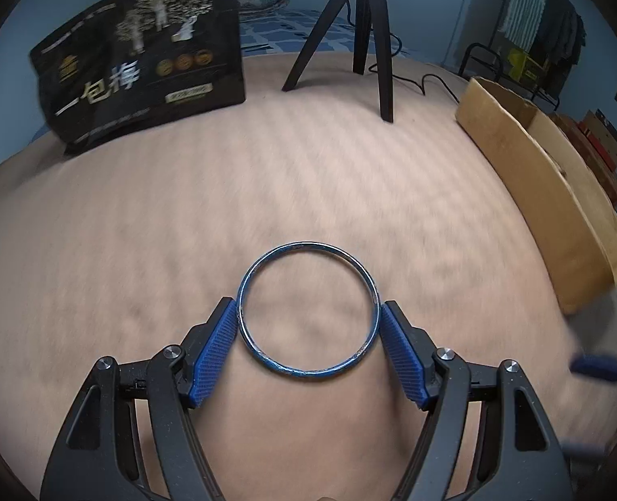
**Question:** Who's farther from the camera here, pixel x=306, y=98 or pixel x=471, y=222? Tell me briefly.
**Answer:** pixel x=306, y=98

**Question:** Measured from the camera, is pixel x=354, y=183 farther than pixel x=445, y=264?
**Answer:** Yes

**Question:** Work out which of pixel x=357, y=173 and pixel x=259, y=227 is closer to the camera. Tell me briefly.
**Answer:** Pixel x=259, y=227, it seems.

**Question:** Tell me the distance from the viewpoint to pixel x=432, y=222. Tell me briefly.
**Answer:** 15.3 centimetres or so.

**Question:** Can you estimate how far pixel x=432, y=222 is from pixel x=259, y=227? Tell me briefly.
**Answer:** About 11.3 centimetres, straight-line.

**Question:** Based on this photo, what's the distance between pixel x=354, y=183 and pixel x=357, y=173? Answer in a sentence.
**Answer:** I'd say 1.1 centimetres.

